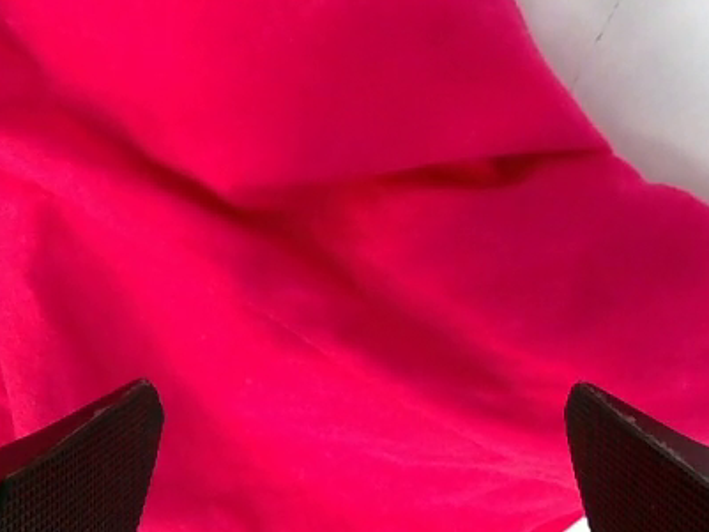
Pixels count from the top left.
Is the spot at pixel column 216, row 96 further back in the scene than the spot at pixel column 98, row 469? True or false?
true
Report the depth value at the spot at pixel column 267, row 211. Reply in plain English.
The camera is 184mm from the spot at pixel column 267, row 211.
The spot at pixel column 117, row 368 is less than 80mm from camera, true? True or false?
false
How far apart are the spot at pixel column 541, row 280 and the spot at pixel column 216, row 96 in real space, point to point? Reply in plain English.
Roughly 94mm.
Find the real distance, not the image one, between the spot at pixel column 98, row 469 and the spot at pixel column 117, row 368. Reply in plain English.
About 86mm.
Please report the distance between the lens and the spot at pixel column 541, row 280. Reply in plain English.
172mm.
Quick one: depth of the spot at pixel column 651, row 71? Reply in plain English.
That's 166mm.
